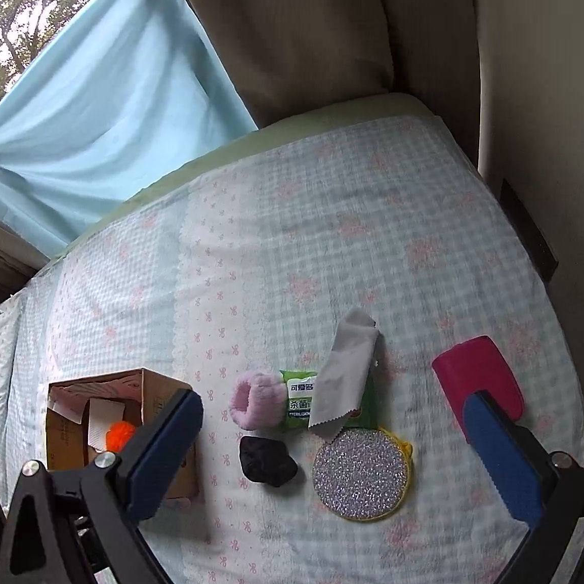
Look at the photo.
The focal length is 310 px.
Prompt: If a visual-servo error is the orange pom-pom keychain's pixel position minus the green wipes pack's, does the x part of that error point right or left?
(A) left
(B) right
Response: (A)

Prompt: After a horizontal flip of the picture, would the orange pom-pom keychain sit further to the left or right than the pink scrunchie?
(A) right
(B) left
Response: (A)

